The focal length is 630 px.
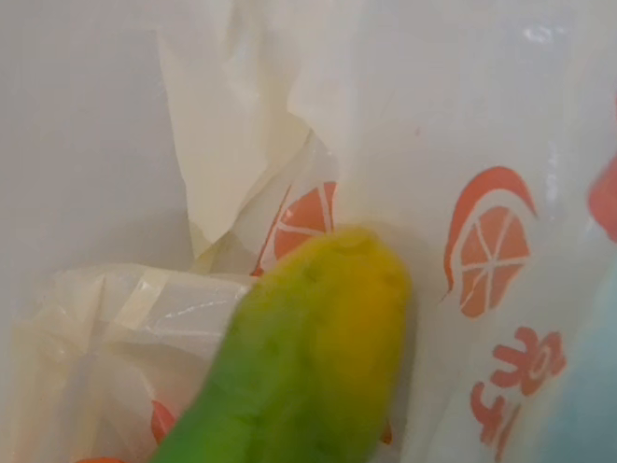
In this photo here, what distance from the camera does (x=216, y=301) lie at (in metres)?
0.20

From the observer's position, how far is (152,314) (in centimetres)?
21.4

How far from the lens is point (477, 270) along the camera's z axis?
0.438 ft

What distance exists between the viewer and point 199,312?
0.678ft

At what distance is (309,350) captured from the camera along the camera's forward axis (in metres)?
0.16

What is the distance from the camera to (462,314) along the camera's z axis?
0.14m

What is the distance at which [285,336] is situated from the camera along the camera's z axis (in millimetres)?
158
